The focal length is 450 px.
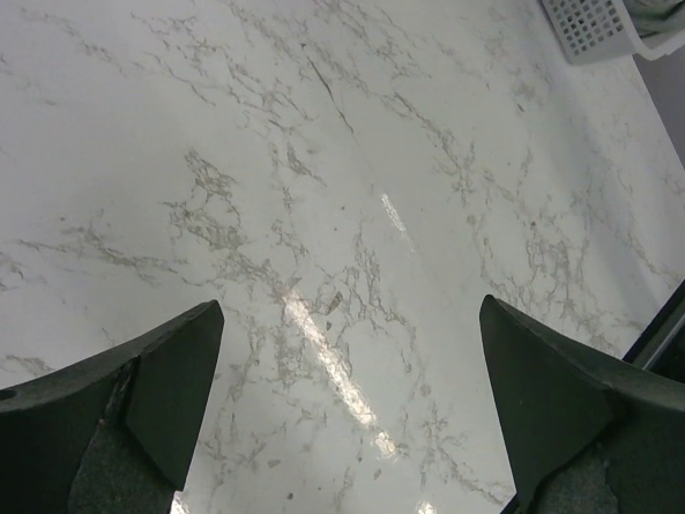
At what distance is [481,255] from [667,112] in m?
0.48

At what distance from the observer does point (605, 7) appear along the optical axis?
0.52 meters

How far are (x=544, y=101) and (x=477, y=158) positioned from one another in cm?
15.4

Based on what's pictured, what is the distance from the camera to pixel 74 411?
7.2cm

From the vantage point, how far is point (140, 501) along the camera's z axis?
0.09 metres

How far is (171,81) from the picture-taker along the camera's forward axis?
1.278 ft

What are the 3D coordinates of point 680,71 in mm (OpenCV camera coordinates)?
(534, -294, 691)

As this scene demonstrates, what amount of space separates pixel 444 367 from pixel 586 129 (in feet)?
1.31

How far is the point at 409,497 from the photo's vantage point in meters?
0.44

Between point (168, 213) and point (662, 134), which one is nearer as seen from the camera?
point (168, 213)

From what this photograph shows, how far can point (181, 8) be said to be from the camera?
39.9cm

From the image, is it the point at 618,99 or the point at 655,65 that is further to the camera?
the point at 655,65

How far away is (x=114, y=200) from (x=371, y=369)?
27.1 cm

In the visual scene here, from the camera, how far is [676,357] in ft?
2.04

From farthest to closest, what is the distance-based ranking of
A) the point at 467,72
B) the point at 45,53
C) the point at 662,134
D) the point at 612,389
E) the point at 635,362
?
the point at 662,134, the point at 635,362, the point at 467,72, the point at 45,53, the point at 612,389

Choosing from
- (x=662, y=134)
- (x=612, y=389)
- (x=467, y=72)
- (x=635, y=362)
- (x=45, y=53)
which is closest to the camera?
(x=612, y=389)

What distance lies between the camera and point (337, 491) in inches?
16.28

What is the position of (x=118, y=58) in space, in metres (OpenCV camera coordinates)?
(-0.185, -0.165, 0.374)

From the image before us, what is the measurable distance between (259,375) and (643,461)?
1.173 ft

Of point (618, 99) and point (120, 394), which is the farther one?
point (618, 99)

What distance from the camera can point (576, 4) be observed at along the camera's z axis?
55.5 cm

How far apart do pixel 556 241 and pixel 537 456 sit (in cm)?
52.1

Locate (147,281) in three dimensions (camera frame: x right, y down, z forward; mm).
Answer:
(-157, 19, 366)
